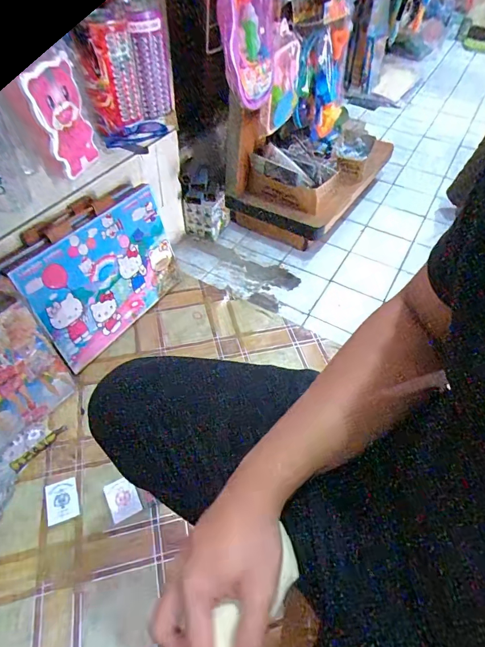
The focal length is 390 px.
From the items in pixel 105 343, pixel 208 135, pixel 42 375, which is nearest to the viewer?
pixel 42 375

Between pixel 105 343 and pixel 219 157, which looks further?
pixel 219 157

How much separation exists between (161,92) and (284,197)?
571 millimetres

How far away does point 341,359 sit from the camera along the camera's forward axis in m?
0.396

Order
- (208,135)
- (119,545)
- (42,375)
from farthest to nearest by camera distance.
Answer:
(208,135), (42,375), (119,545)

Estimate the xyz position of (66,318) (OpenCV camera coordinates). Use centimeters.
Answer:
(-47.1, -1.4, 103.9)

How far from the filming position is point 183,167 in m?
1.368

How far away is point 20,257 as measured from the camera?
36.22 inches

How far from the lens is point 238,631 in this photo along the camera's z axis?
11.24 inches

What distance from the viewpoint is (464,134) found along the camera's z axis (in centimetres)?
220.0

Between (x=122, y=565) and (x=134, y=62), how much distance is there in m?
1.048

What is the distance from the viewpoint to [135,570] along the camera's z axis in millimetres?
803

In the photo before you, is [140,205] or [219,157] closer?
[140,205]

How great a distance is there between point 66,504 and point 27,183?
2.242ft

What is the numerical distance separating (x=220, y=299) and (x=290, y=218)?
399 mm

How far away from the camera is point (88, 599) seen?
2.519 feet

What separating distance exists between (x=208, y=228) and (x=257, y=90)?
1.964ft

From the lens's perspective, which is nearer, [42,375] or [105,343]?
[42,375]

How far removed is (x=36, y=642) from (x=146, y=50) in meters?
1.189

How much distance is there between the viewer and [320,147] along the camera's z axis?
4.971 feet

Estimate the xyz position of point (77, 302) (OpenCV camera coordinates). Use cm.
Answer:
(-45.0, -5.7, 106.2)

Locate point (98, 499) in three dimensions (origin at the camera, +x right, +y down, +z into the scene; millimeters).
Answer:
(-331, 405, 896)

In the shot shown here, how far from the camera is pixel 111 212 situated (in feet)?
3.531
